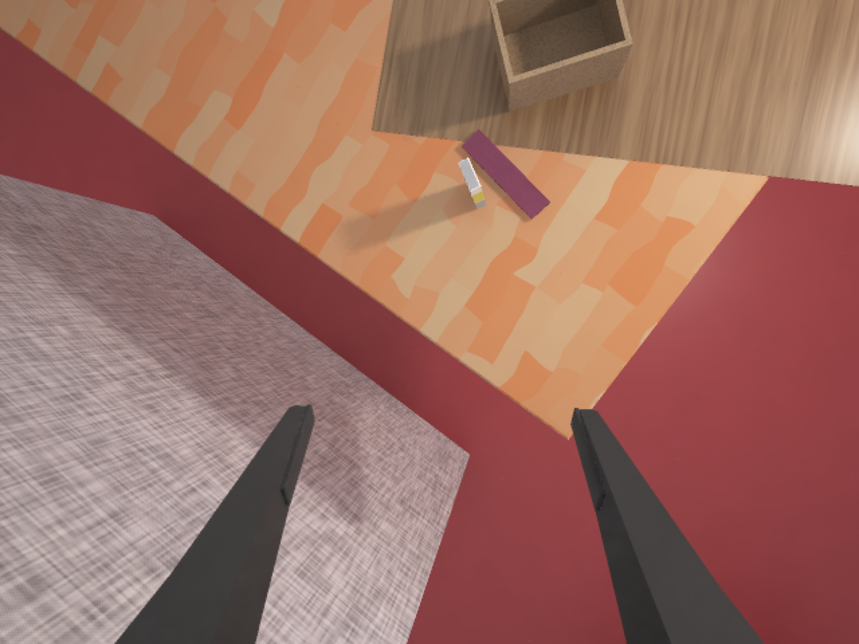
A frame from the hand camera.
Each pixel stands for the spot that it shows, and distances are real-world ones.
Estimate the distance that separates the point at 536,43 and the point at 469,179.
0.138 m
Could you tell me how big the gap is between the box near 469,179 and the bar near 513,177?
0.010 m
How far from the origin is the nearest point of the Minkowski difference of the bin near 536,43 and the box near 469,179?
0.060 m
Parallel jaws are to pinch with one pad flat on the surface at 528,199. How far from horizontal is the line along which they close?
89°
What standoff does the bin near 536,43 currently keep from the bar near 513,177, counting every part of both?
0.027 m
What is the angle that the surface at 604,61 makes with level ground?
90°
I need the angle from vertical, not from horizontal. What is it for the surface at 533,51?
90°
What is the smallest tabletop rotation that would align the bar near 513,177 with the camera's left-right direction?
47°
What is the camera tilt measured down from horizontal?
79°
